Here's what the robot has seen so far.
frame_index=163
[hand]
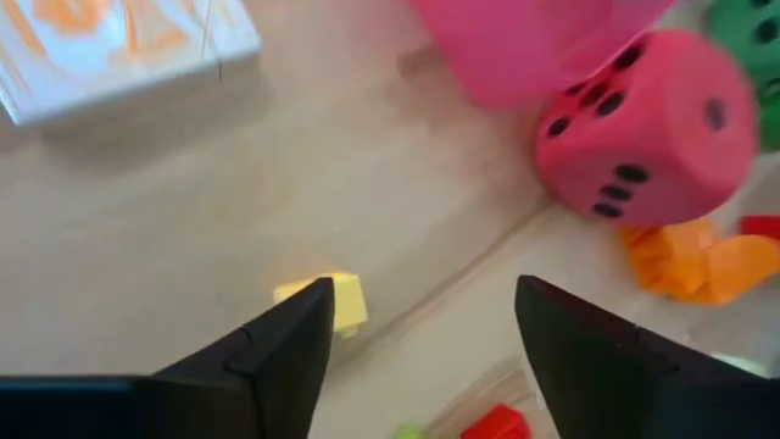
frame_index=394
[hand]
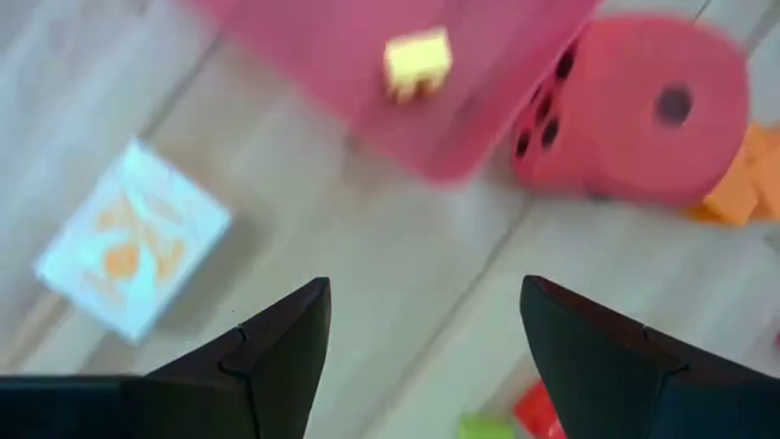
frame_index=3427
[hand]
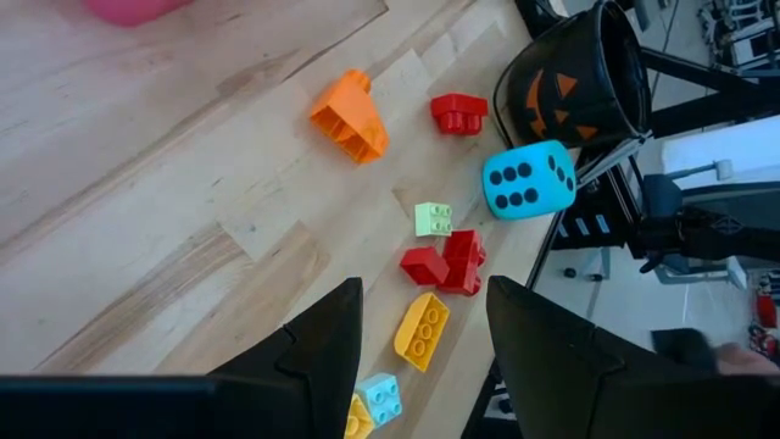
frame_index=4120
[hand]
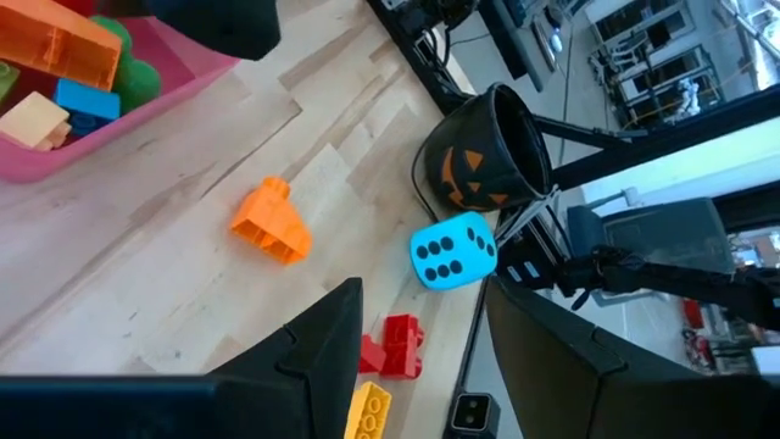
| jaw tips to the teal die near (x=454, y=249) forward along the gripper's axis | 32.7 centimeters |
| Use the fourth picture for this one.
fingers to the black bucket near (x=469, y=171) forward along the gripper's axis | 41.9 centimeters |
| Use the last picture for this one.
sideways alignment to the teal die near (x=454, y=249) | Right by 5.9 centimeters |
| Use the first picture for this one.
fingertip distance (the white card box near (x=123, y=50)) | 14.5 centimeters |
